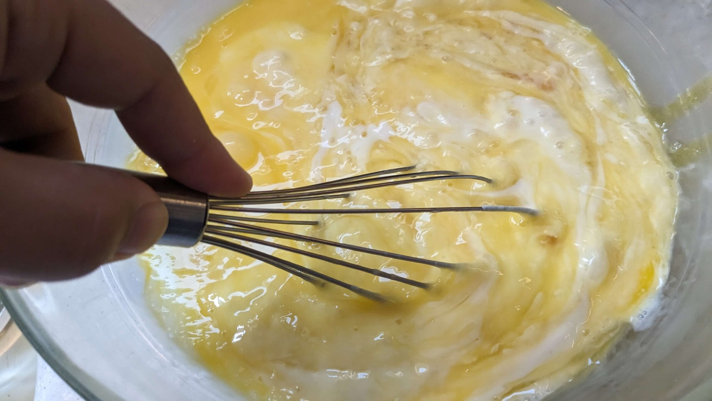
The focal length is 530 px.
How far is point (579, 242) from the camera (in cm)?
21.2
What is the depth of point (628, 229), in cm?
21.7
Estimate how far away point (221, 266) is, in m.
0.218
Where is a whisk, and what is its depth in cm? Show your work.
Position in the image: (243, 225)
Edges: (169, 220), (533, 214)
Apparent size = sqrt((533 - 169)**2 + (220 - 214)**2) = 364 px
Actual size ~ 11.2 cm
Distance from the camera = focal length * actual size / apparent size = 530 * 11.2 / 364 = 16.3 cm
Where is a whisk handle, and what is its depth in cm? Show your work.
Position in the image: (179, 210)
Edges: (157, 174), (198, 242)
Apparent size = sqrt((198 - 157)**2 + (242 - 174)**2) = 79 px
Actual size ~ 2.1 cm
Distance from the camera = focal length * actual size / apparent size = 530 * 2.1 / 79 = 14.1 cm
